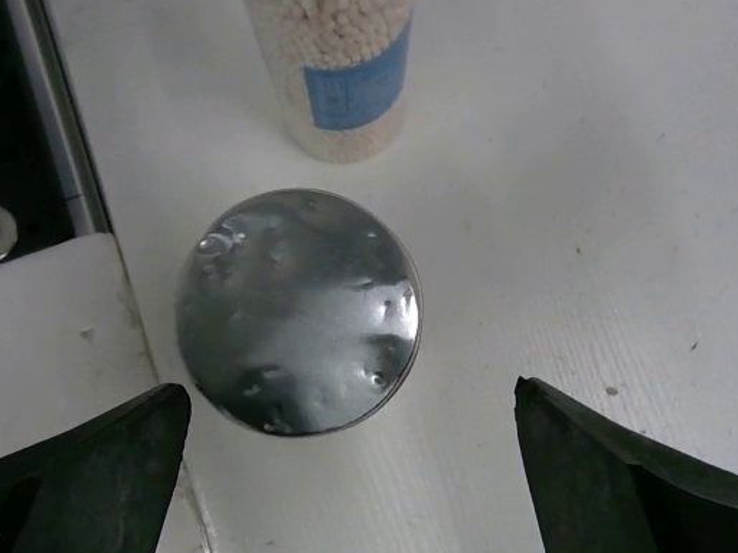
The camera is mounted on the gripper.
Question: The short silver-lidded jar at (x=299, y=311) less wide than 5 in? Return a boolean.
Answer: true

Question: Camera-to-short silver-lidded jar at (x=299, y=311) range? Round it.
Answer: 5 in

